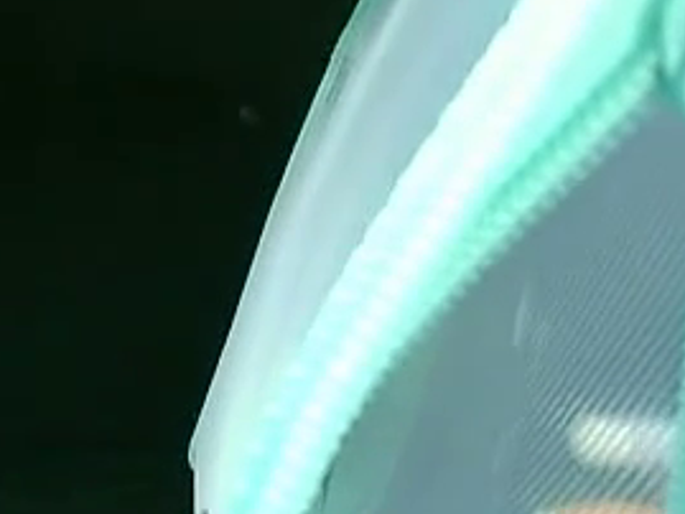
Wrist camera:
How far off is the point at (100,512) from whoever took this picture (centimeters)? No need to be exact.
28 cm
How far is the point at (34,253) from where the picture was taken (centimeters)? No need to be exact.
30 cm
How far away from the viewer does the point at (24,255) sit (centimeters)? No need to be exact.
30 cm
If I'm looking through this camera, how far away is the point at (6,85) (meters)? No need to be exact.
0.32 m
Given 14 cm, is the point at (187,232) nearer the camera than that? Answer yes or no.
no
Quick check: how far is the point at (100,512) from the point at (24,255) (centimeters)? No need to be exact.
7 cm
